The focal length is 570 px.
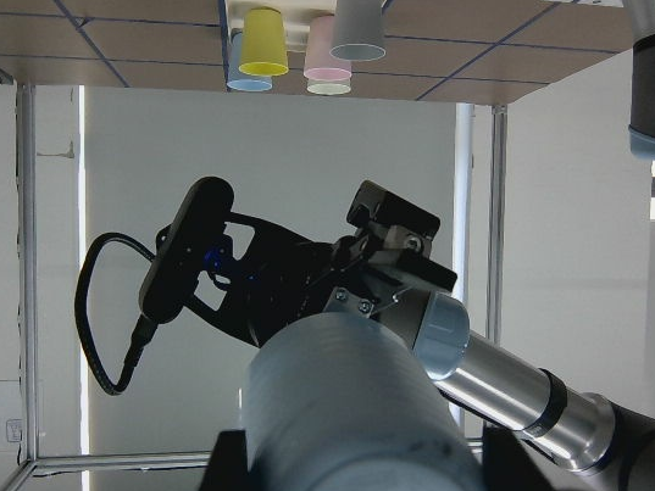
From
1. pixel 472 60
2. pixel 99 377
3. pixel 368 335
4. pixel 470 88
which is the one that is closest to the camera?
pixel 368 335

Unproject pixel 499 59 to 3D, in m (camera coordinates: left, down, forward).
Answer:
(-0.331, -0.359, 1.099)

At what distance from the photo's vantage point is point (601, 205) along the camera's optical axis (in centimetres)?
268.1

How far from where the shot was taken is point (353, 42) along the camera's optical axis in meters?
0.75

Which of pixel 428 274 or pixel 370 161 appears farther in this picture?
pixel 370 161

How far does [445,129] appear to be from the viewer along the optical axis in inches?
99.99

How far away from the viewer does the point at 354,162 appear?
2.50m

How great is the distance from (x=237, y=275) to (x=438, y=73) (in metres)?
1.00

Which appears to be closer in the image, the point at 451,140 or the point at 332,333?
the point at 332,333

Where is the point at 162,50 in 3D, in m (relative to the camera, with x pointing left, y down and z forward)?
(0.308, -0.365, 1.062)

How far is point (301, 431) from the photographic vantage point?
0.463 ft

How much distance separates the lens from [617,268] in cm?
272.3

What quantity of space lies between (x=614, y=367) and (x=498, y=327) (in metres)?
1.61

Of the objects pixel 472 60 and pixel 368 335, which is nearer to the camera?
pixel 368 335

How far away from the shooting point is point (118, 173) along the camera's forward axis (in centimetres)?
237.8

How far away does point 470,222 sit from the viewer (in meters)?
2.59

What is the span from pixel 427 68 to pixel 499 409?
0.79m

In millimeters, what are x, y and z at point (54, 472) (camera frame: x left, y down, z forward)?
(656, 545, 1347)

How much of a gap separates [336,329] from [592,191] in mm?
2783

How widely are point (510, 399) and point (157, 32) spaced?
0.80m

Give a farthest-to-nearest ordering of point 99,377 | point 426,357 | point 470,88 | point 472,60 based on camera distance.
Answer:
point 470,88 → point 472,60 → point 426,357 → point 99,377

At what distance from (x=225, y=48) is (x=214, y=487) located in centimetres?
102.3

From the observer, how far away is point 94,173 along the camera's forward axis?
93.19 inches
